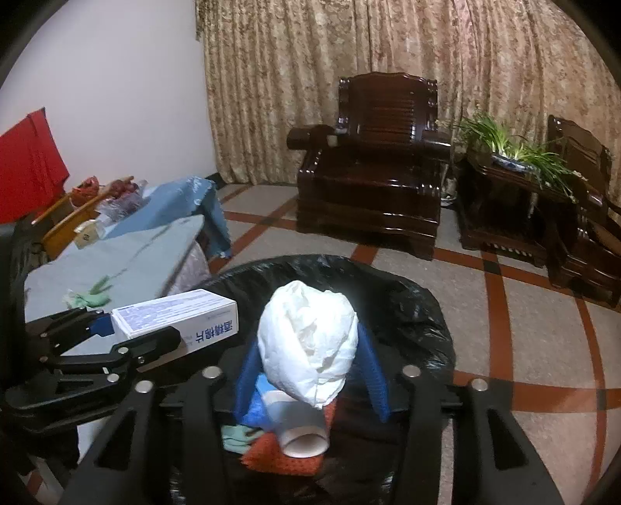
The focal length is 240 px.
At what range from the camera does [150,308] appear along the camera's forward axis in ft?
0.514

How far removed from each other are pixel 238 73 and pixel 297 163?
1145mm

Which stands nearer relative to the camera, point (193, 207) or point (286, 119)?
point (193, 207)

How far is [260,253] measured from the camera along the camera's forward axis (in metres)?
1.305

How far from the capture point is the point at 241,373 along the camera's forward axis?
0.078 meters

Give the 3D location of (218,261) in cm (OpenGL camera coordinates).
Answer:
(-51.5, 2.1, -126.4)

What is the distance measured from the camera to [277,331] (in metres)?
0.099

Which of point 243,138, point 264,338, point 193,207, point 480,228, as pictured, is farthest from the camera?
point 243,138

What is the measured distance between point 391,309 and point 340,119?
1605 millimetres

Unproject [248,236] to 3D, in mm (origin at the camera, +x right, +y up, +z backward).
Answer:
(-393, 180, -1462)

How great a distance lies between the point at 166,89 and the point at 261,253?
6.458ft

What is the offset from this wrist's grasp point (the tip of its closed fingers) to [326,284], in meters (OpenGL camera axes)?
(0.020, 0.011, -0.185)

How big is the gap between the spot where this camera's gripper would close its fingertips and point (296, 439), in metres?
0.149

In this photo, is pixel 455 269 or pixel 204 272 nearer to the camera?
pixel 204 272

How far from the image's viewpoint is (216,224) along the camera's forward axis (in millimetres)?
1159

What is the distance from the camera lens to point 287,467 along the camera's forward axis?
19.3 cm

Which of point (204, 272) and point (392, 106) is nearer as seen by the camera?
point (204, 272)

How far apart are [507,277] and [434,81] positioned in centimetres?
128.0

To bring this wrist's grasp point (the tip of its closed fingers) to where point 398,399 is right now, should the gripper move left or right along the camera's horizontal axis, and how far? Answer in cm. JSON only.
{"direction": "right", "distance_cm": 2.7}

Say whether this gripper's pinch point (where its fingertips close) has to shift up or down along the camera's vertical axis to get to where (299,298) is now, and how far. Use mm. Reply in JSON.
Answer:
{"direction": "up", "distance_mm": 22}

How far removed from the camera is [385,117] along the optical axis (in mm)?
1332

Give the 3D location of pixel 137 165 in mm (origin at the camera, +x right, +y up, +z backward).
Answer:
(-1535, 886, -1558)

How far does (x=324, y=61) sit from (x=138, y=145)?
5.639 feet

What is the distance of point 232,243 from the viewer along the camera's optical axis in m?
1.418

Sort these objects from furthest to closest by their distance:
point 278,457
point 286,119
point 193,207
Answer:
point 286,119 > point 193,207 > point 278,457

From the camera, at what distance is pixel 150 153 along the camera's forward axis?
163.5cm

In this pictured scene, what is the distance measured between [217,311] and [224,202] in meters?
2.075
